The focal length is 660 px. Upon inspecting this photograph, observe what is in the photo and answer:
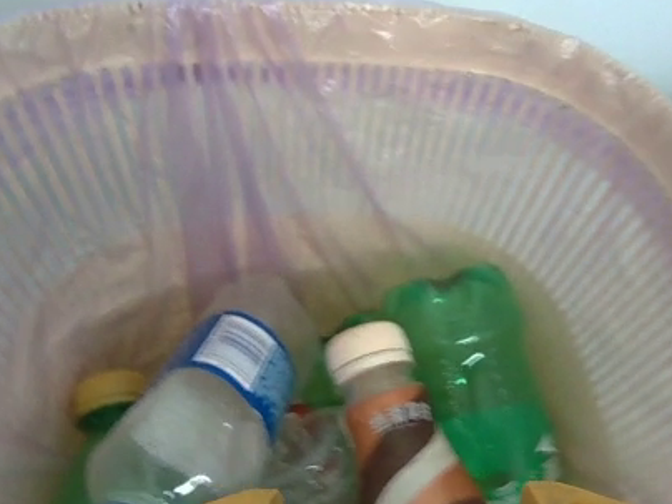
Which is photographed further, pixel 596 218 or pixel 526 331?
pixel 526 331

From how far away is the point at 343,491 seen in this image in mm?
249

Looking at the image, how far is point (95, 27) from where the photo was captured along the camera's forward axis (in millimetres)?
204

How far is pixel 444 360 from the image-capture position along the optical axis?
268 millimetres

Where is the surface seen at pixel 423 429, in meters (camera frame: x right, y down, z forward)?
(0.032, 0.065, 0.236)

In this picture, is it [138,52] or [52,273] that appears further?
[52,273]

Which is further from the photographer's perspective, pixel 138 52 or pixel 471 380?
pixel 471 380

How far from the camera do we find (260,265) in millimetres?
309

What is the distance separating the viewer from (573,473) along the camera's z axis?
0.854ft

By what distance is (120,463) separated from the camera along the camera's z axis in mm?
230

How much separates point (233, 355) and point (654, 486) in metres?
0.16

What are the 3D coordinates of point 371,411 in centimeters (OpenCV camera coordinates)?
(1.3, 5.9, 24.1)

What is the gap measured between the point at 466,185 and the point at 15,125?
161 mm

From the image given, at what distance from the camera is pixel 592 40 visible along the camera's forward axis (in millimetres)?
563

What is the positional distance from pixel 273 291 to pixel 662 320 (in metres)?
0.17

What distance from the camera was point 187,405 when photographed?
9.25 inches

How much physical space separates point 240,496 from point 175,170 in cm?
18.5

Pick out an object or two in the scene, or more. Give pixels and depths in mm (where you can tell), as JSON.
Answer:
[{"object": "green bottle", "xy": [478, 358], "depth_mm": 269}, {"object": "bin", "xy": [662, 256], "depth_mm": 206}, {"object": "clear blue-labelled bottle", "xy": [197, 415]}]
